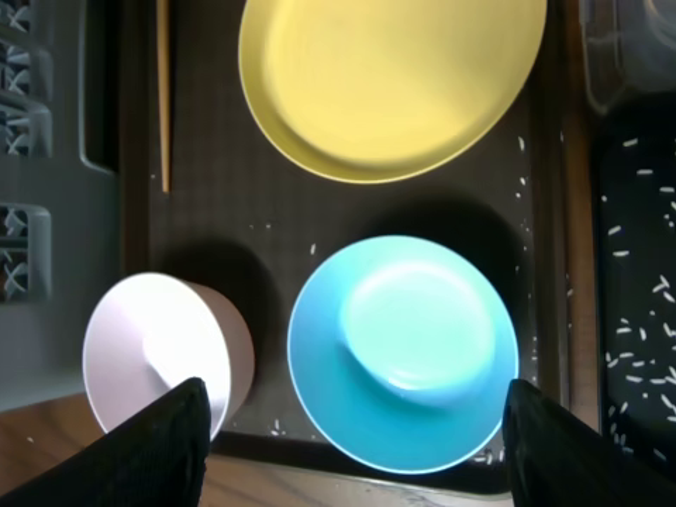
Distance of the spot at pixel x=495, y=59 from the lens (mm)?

roughly 251 millimetres

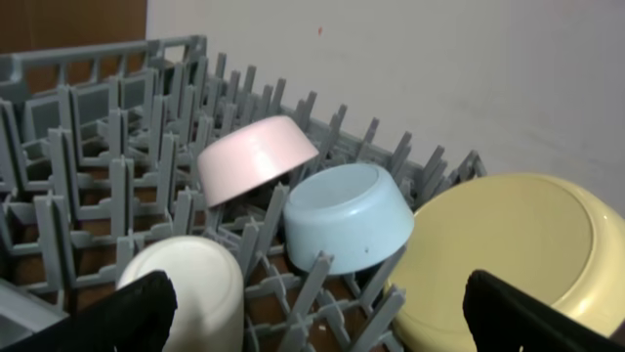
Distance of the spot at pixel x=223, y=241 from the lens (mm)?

roughly 292 millimetres

